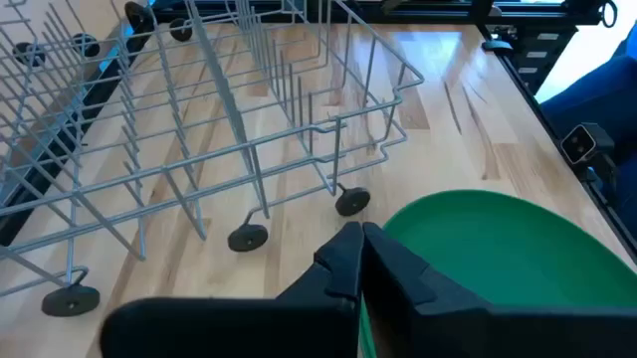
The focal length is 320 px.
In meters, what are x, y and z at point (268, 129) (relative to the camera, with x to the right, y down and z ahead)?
(-0.081, -0.079, 0.489)

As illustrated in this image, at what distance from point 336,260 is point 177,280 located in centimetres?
32.1

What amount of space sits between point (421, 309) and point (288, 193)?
1.198 feet

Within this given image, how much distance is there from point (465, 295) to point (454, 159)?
0.43 m

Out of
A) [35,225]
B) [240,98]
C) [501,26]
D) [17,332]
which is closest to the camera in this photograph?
[17,332]

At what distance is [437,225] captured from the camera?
34.3 centimetres

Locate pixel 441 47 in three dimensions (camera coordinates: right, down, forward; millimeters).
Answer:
(241, -271, 644)

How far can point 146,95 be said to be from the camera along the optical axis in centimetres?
52.7

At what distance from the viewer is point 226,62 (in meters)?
0.60

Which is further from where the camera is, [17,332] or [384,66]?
[384,66]

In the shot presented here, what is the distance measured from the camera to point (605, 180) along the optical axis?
421 millimetres

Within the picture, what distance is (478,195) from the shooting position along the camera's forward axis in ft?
1.13

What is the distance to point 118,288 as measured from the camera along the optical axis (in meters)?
0.34

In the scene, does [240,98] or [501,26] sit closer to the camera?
[240,98]

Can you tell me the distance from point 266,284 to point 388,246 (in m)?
0.28

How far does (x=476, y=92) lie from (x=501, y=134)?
10.5cm

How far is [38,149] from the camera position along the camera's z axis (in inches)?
16.99

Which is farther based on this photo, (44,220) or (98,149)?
(98,149)

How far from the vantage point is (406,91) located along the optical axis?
1.809 ft

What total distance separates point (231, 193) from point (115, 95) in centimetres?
30.2

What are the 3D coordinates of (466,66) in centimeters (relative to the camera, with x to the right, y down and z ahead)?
(27.3, -21.8, 60.3)

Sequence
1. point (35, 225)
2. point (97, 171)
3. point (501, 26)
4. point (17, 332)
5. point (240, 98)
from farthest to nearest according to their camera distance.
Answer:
point (501, 26) > point (240, 98) > point (97, 171) > point (35, 225) > point (17, 332)

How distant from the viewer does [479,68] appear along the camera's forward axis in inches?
23.69
